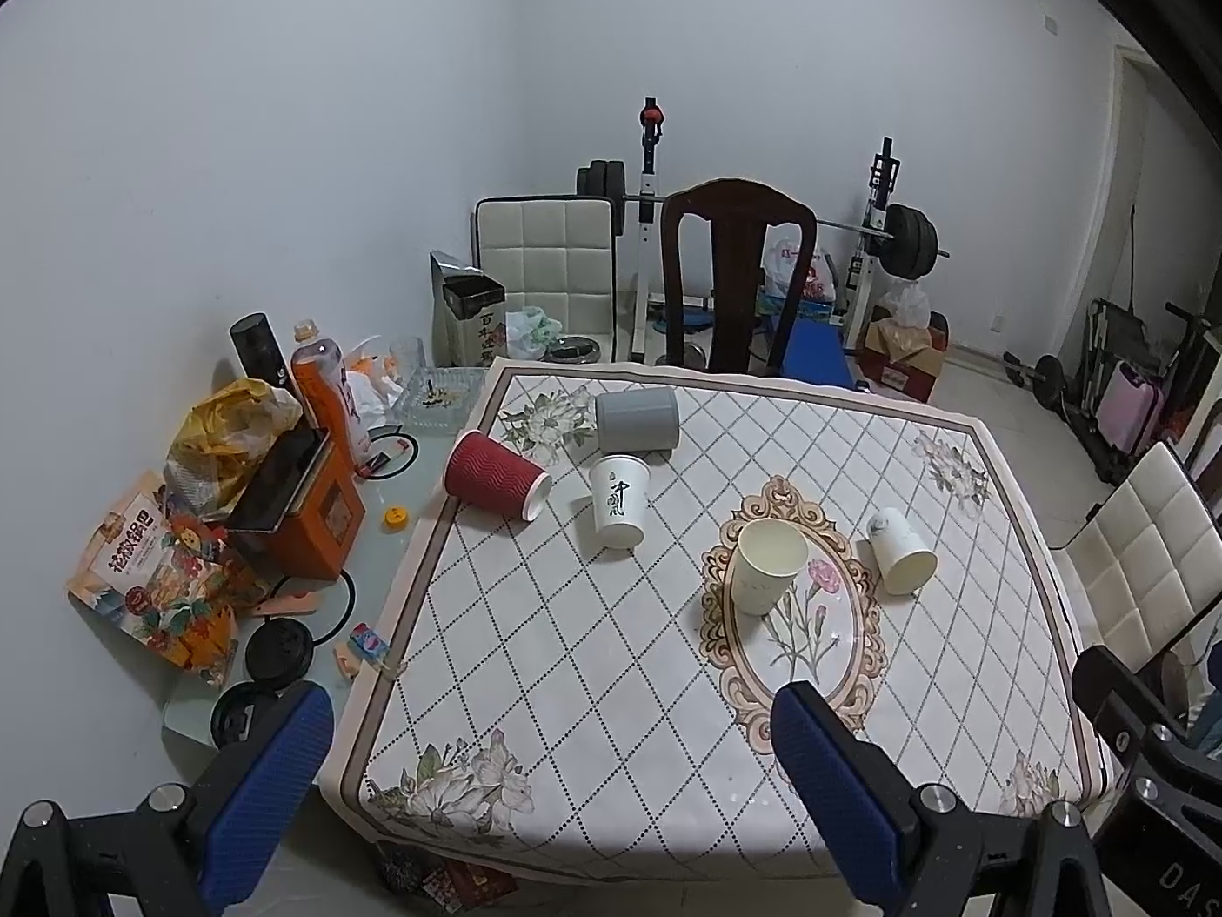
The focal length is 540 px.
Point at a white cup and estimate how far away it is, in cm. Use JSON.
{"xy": [899, 549], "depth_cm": 50.7}
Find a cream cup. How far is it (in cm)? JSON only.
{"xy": [767, 564], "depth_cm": 48.3}
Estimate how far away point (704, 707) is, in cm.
47.8
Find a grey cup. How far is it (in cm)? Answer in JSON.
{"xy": [635, 420], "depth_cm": 66.2}
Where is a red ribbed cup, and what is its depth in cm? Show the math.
Pixel: (495, 477)
Endpoints: (480, 510), (513, 450)
Size in pixels = √((513 - 480)² + (510 - 450)²) = 68 px
True size ≈ 8.0 cm
Depth = focal length × true size / size in pixels = 540 × 8.0 / 68 = 63.5 cm
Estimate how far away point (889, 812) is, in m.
0.06
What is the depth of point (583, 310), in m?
1.49
